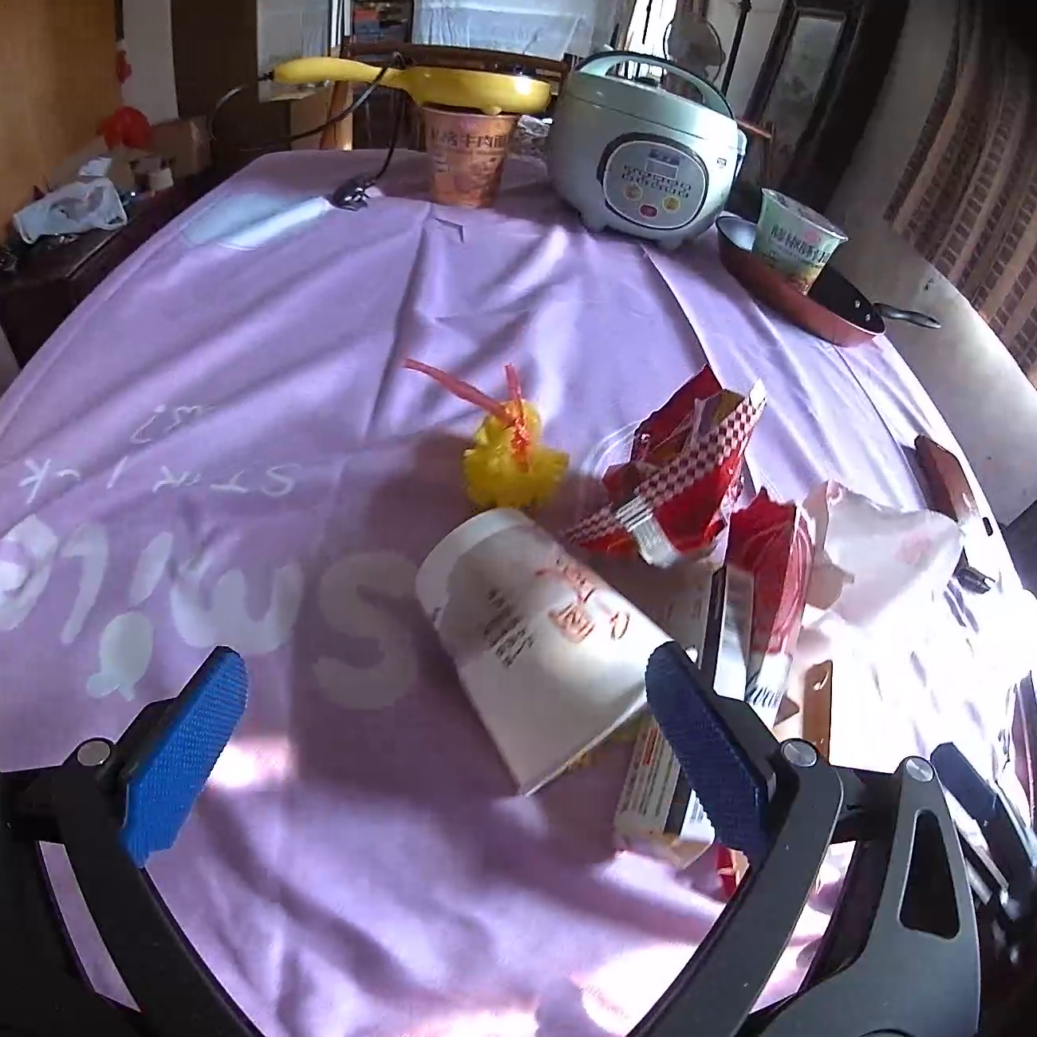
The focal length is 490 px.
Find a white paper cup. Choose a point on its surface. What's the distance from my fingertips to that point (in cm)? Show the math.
Where the fingertips would meet: pixel (446, 638), depth ≈ 13.1 cm
White paper cup: pixel (550, 649), depth ≈ 13.0 cm
Ahead = object depth - fingertip depth = 13.0 - 13.1 = -0.1 cm
Right of the fingertips ≈ 2.8 cm
Down from the fingertips ≈ 0.4 cm
Total distance = √(ahead² + right² + down²) = √((-0.1)² + 2.8² + 0.4²) = 2.8 cm
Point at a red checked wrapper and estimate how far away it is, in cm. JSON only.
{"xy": [669, 498], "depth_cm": 14.5}
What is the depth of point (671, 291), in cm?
38.4
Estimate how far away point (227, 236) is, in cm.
38.2
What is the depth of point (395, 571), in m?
0.206
